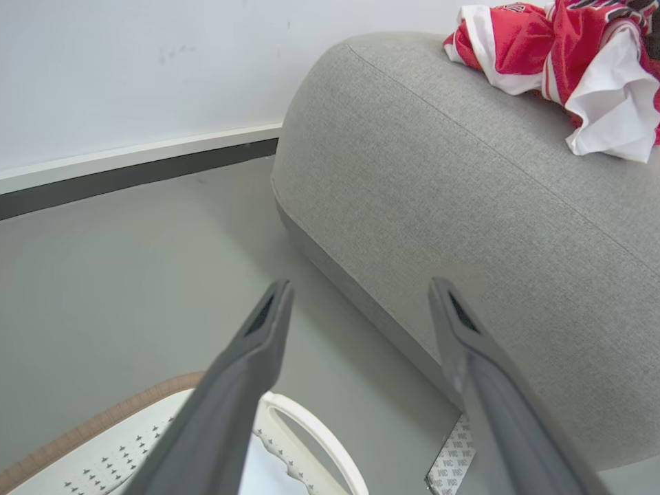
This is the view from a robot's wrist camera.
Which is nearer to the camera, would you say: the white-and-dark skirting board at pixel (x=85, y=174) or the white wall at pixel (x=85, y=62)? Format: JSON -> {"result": "white wall"}
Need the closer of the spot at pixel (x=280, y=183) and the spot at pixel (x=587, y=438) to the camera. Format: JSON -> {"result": "spot at pixel (x=587, y=438)"}
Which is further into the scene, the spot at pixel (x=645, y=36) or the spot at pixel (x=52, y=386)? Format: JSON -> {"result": "spot at pixel (x=52, y=386)"}
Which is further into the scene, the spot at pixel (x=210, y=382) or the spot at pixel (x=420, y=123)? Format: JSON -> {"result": "spot at pixel (x=420, y=123)"}
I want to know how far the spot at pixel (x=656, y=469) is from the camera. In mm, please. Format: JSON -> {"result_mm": 492}
